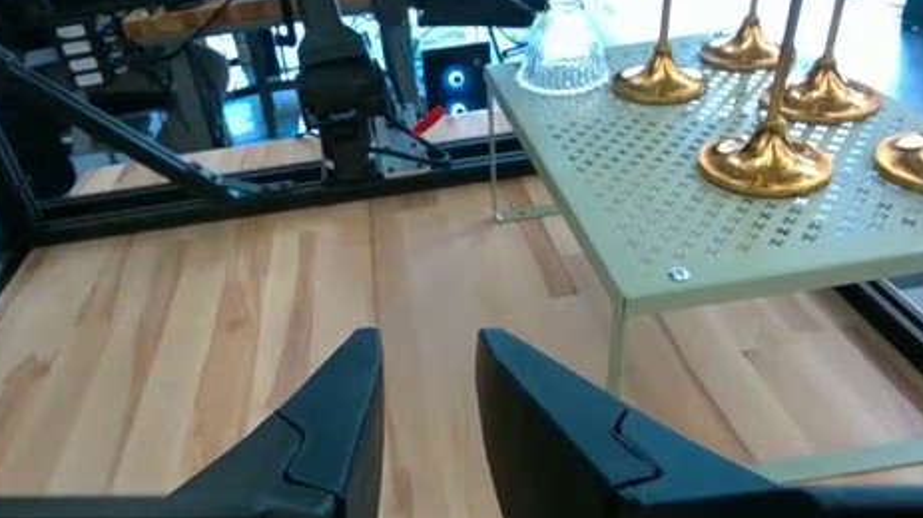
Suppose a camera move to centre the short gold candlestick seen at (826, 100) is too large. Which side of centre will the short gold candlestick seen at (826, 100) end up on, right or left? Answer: left
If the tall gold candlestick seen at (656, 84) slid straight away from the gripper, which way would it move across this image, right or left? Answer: right
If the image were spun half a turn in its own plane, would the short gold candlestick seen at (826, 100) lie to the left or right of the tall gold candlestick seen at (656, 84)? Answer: left
